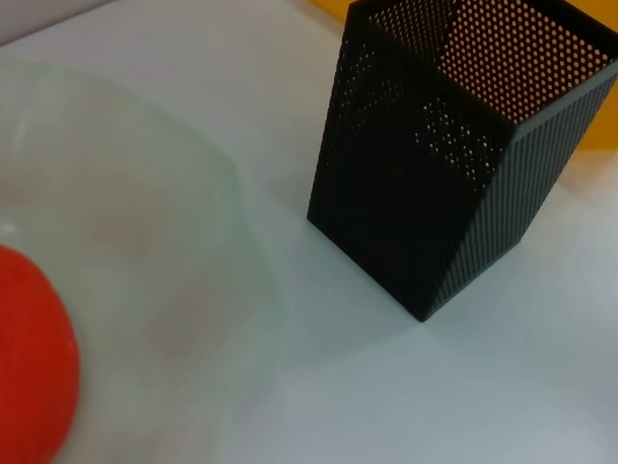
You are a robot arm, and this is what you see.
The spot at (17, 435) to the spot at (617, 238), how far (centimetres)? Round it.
Close to 27 cm.

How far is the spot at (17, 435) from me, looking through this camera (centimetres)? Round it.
Depth: 20 cm.

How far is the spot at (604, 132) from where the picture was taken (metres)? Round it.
0.32 m or so.

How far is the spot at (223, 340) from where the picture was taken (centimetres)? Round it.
It's roughly 25 cm from the lens.

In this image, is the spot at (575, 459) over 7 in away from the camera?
Yes

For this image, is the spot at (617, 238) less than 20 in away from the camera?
Yes

